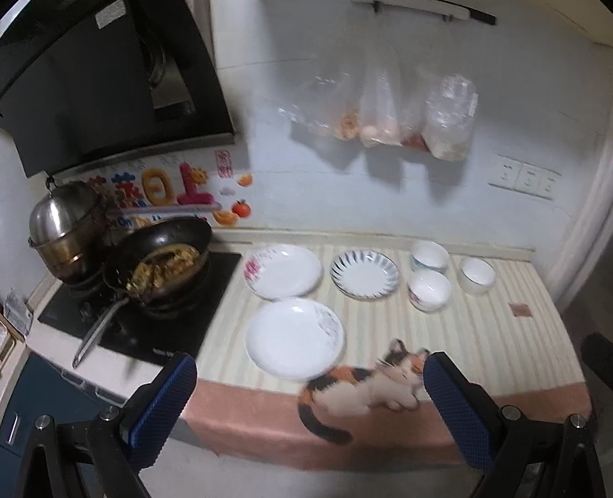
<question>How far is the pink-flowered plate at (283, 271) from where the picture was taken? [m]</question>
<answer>0.789 metres</answer>
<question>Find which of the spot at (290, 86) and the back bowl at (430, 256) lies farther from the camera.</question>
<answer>The back bowl at (430, 256)</answer>
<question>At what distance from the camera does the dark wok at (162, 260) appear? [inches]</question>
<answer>28.0 inches</answer>
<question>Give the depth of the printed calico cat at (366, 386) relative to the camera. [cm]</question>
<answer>49.4 centimetres</answer>
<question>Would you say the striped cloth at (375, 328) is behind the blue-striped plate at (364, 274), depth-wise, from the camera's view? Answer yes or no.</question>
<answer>No</answer>
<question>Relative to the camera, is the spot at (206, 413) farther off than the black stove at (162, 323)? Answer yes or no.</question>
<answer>No</answer>
